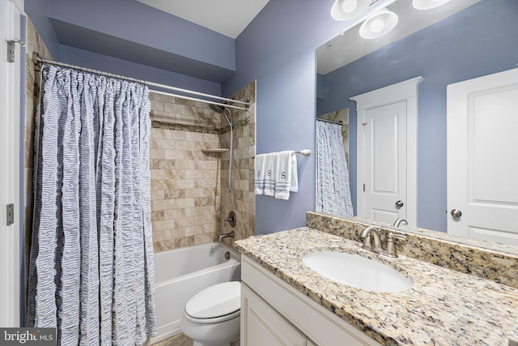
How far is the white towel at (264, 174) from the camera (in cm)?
167.0
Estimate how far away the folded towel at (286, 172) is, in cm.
149.0
